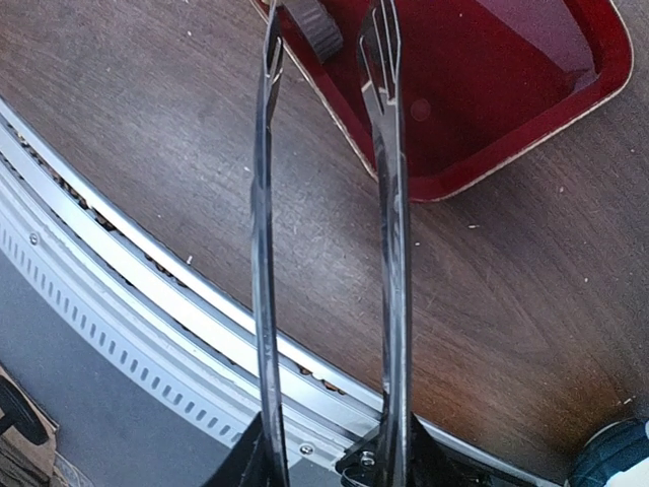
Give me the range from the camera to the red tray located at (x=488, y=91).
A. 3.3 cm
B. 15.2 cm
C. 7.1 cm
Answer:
B.
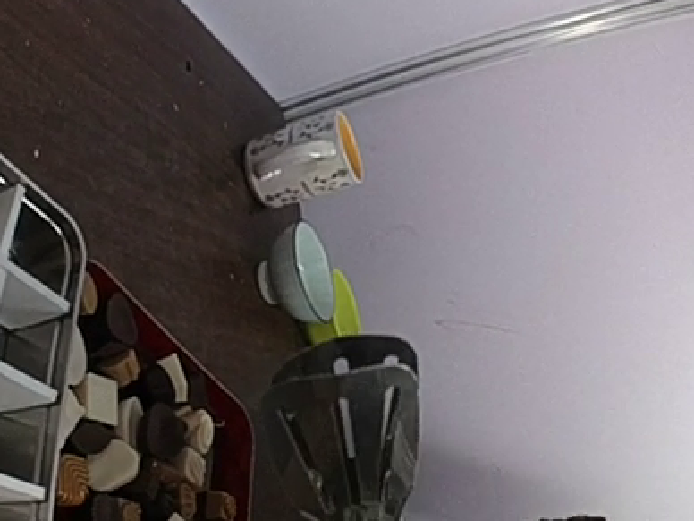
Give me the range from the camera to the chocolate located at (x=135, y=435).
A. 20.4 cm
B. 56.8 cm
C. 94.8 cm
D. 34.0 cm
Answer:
D.
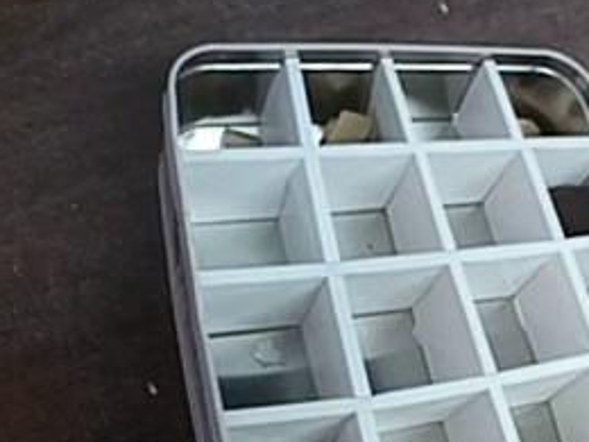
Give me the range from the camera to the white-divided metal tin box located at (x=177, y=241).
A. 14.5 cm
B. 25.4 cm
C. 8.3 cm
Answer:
B.
